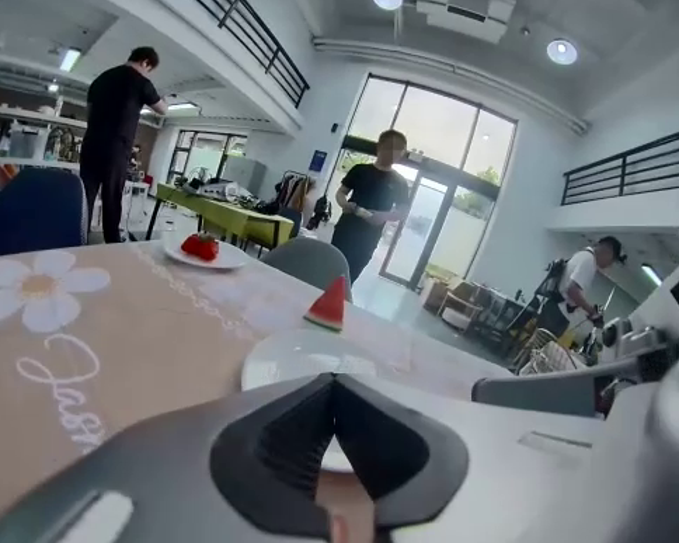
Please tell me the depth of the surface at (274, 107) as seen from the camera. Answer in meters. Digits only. 3.128
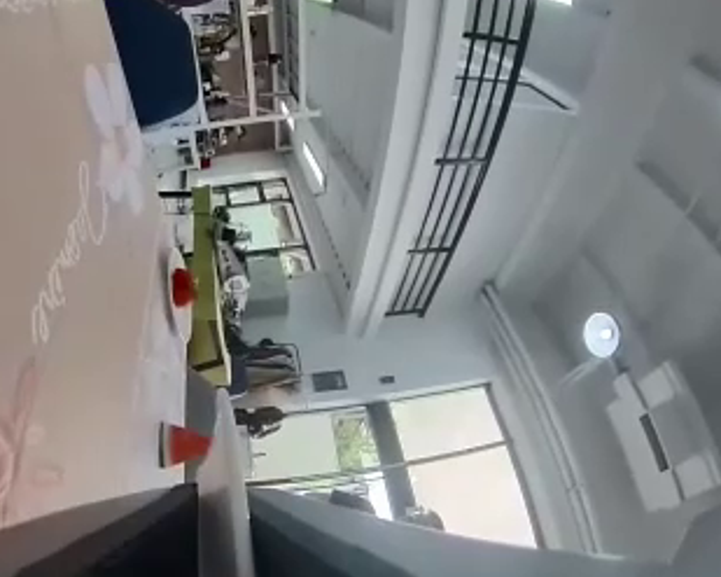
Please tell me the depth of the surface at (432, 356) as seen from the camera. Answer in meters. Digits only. 5.282
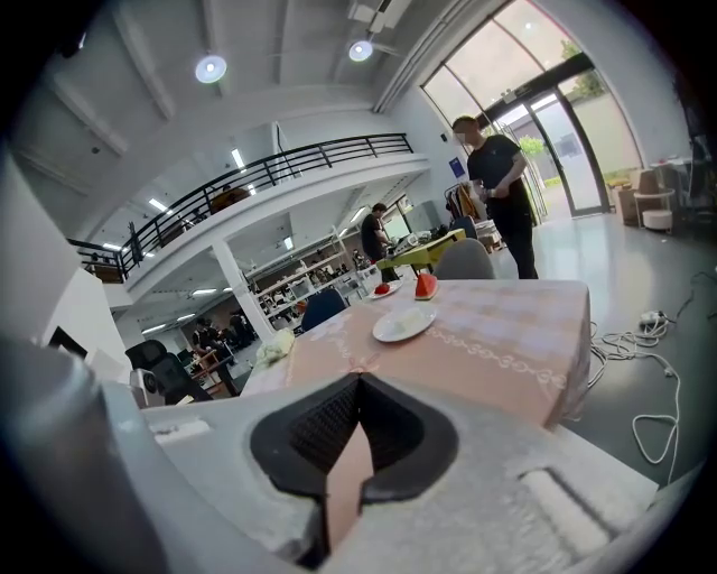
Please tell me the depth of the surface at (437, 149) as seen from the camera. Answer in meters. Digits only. 3.298
